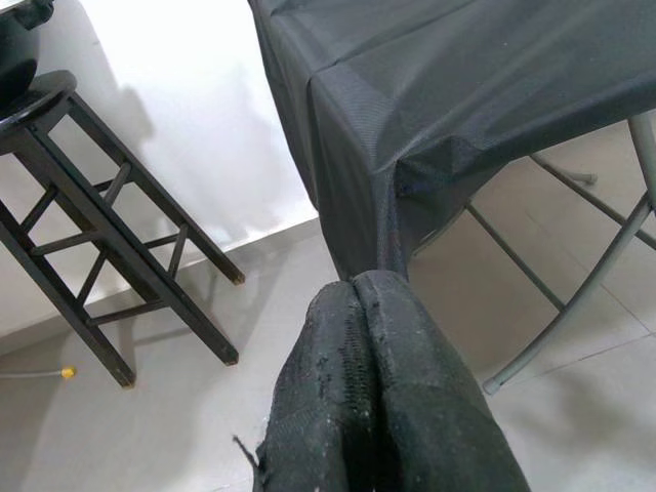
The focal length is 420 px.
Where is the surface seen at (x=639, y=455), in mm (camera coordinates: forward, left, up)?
(651, -491, -337)

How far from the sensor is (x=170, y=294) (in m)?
0.831

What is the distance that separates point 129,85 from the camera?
86.7cm

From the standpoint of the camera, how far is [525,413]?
73.4cm

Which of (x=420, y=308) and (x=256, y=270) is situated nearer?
(x=420, y=308)

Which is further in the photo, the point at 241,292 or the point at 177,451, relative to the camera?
the point at 241,292

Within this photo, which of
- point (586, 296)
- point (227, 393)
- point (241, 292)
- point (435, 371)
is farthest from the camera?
point (241, 292)

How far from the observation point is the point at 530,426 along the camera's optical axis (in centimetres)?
71.8

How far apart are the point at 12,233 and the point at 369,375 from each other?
2.962ft

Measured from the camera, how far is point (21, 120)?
0.611 metres

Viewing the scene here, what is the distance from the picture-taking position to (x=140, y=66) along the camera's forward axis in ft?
2.776

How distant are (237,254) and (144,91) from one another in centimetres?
49.5

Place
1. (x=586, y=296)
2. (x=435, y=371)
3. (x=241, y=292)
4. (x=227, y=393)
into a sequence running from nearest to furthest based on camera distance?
(x=435, y=371), (x=586, y=296), (x=227, y=393), (x=241, y=292)

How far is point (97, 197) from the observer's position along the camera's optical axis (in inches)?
29.17

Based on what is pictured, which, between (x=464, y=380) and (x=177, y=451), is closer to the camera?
(x=464, y=380)

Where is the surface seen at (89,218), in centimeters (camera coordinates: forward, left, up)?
(74.4, 43.7, 4.6)

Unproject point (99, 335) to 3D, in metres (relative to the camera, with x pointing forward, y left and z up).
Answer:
(0.898, 0.506, -0.201)

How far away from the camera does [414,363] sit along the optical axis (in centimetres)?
6.2

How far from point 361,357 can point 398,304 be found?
1.4 cm

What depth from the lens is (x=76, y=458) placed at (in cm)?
90.2

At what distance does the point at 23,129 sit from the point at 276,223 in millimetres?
634

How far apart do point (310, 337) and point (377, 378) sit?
0.015m
